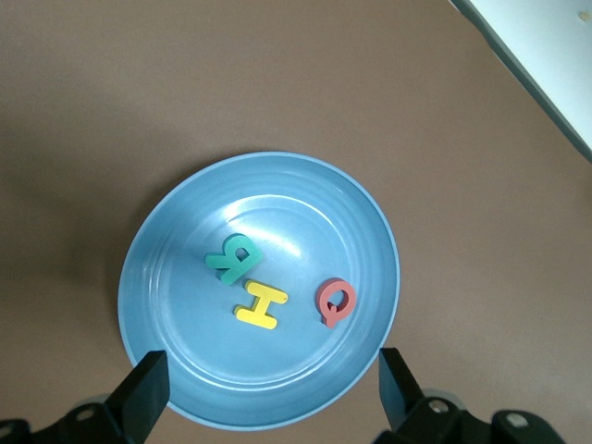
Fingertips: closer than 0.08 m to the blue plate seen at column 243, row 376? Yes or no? No
